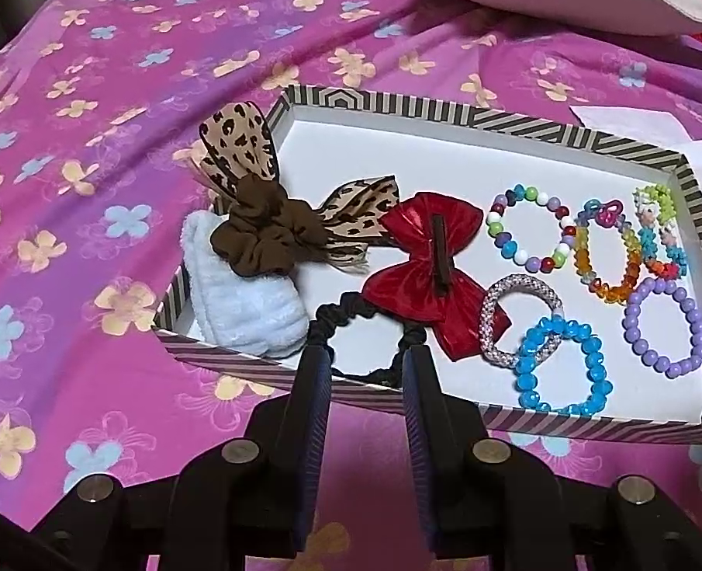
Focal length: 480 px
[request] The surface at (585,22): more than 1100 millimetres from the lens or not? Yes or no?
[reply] No.
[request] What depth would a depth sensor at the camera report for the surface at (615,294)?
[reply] 274 millimetres.
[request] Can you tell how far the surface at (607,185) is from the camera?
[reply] 332 millimetres.
